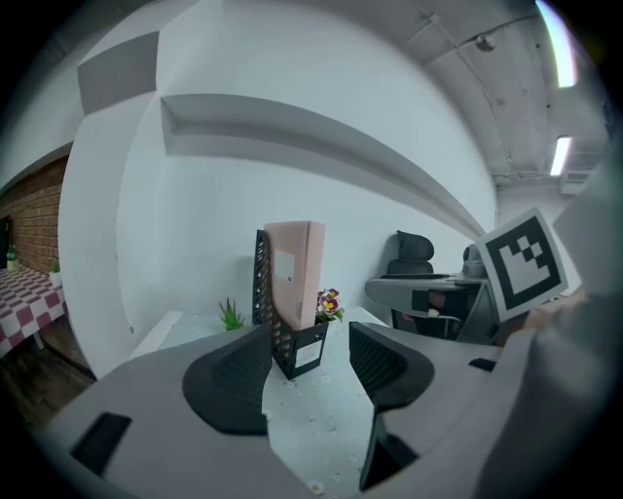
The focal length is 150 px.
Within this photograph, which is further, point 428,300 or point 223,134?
point 223,134

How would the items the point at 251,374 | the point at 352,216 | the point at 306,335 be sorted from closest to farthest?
the point at 251,374
the point at 306,335
the point at 352,216

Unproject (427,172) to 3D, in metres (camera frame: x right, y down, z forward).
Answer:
(0.655, -0.432, 0.633)

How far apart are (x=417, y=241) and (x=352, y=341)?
896mm

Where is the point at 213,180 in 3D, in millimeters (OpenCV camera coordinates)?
(-350, -255, 451)

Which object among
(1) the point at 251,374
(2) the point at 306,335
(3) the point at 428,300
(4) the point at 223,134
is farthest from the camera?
(4) the point at 223,134

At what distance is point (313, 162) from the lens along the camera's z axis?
1.887ft

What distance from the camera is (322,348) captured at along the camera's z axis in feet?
0.97

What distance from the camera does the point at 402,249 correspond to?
0.67 metres

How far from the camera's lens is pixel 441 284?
0.10 m

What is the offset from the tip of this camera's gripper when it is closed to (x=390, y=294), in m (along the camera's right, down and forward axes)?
(0.077, -0.007, 0.030)

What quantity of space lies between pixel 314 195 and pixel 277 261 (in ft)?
1.25

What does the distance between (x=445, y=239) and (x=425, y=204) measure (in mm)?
473

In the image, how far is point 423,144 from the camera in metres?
0.61

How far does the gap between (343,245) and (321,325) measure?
44.1 centimetres

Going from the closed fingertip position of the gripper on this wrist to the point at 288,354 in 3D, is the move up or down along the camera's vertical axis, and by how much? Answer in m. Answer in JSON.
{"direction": "down", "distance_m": 0.156}

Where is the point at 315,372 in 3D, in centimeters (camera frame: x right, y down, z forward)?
(1.4, 28.4, 28.4)

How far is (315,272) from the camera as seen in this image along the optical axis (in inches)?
10.33

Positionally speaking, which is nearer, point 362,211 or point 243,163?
point 243,163

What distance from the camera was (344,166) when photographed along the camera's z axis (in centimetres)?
62.7

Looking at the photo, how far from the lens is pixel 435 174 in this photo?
667 millimetres

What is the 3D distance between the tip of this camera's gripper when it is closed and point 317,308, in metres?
0.30

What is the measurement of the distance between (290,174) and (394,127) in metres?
0.56

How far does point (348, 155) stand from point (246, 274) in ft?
2.31

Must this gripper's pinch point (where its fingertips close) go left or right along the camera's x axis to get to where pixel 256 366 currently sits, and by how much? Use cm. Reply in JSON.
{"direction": "left", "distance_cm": 3.8}

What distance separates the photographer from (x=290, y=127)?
18.64 inches

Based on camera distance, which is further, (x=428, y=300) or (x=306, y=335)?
(x=306, y=335)
